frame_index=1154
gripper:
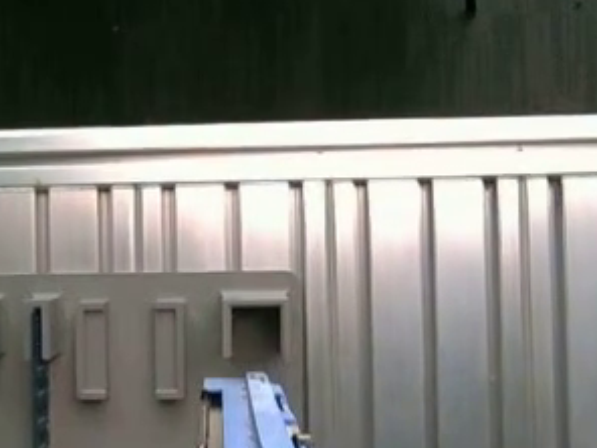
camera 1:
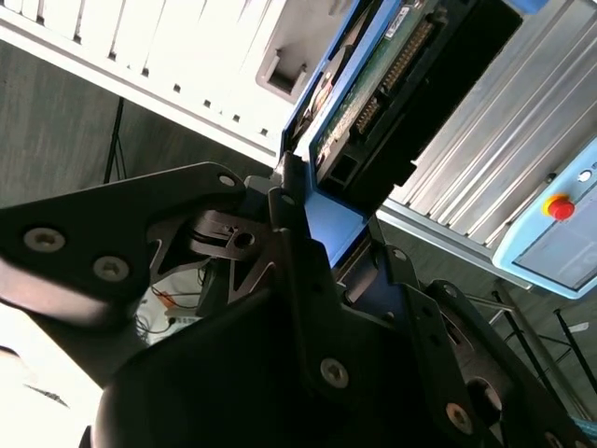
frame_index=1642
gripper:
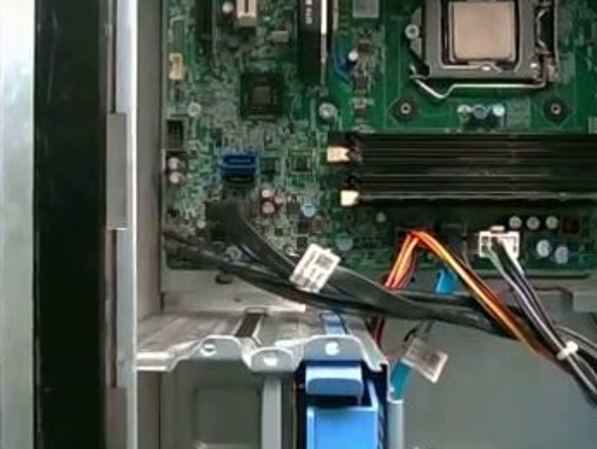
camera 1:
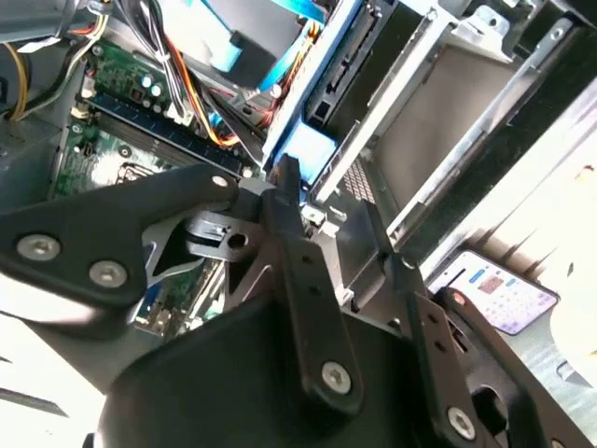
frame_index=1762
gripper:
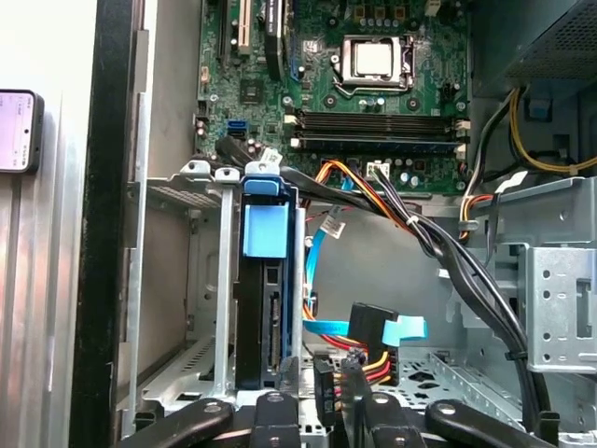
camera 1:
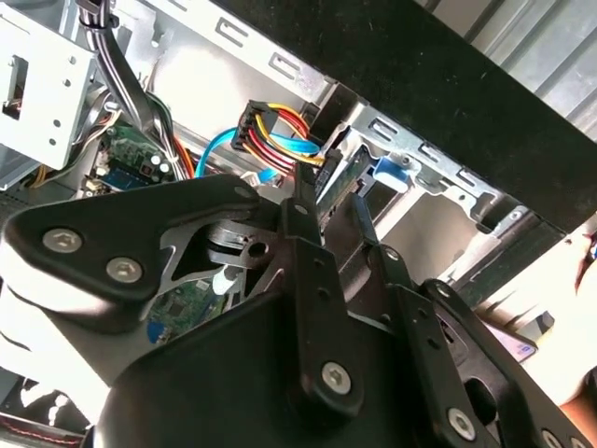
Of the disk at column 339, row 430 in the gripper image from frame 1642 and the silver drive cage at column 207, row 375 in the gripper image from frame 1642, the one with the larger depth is the silver drive cage.
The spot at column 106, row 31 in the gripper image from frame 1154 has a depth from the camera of 1290mm.
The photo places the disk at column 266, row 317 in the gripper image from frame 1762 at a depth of 188mm.
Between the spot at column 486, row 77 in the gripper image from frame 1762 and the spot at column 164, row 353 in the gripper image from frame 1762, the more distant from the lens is the spot at column 486, row 77 in the gripper image from frame 1762.
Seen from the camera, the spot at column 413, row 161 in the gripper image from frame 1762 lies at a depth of 326mm.
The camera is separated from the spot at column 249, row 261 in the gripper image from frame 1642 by 289mm.
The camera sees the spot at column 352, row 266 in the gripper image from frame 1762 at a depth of 344mm.
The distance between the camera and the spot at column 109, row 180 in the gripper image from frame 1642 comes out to 188mm.
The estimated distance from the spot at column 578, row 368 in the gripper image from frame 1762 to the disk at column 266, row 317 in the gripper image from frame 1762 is 154mm.
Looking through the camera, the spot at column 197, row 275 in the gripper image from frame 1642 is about 350mm away.
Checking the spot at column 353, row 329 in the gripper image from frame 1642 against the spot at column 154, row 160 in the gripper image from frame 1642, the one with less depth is the spot at column 353, row 329 in the gripper image from frame 1642.
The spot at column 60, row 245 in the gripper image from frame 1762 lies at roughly 344mm from the camera.
